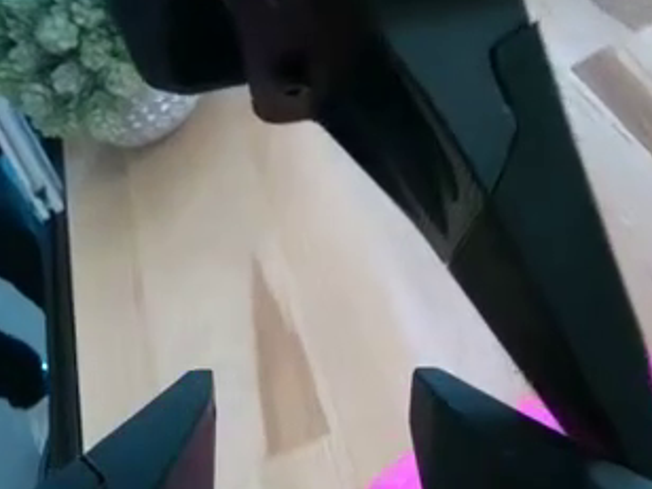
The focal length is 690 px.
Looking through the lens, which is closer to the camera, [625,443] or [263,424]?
[625,443]

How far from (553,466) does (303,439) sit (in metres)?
0.25

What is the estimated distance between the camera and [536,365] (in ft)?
0.32

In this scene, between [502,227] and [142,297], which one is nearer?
[502,227]

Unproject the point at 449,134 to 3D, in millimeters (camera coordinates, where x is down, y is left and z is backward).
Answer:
(-14, -16, -91)

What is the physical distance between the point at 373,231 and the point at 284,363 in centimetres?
8.3

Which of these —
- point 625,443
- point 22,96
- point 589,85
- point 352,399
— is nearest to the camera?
point 625,443

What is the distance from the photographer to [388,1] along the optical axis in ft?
0.29

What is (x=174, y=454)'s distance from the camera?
7.3 cm

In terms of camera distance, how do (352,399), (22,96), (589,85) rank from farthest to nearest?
1. (22,96)
2. (589,85)
3. (352,399)

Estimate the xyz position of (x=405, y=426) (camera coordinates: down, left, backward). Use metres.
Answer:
(0.078, -0.034, -0.297)

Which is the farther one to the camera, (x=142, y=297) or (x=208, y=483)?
(x=142, y=297)

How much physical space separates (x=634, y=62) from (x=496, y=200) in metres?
0.31

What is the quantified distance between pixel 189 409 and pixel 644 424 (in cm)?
5.8

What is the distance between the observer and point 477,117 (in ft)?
0.30

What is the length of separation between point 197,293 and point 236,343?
46 mm

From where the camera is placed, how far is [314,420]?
315 mm

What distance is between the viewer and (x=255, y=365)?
34.4 centimetres

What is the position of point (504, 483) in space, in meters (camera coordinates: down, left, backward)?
(0.026, -0.019, -0.075)

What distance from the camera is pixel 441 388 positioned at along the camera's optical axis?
0.321ft

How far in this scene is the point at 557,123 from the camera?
0.09 meters

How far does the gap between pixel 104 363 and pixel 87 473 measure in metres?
0.34

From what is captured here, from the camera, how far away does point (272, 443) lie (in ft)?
1.04
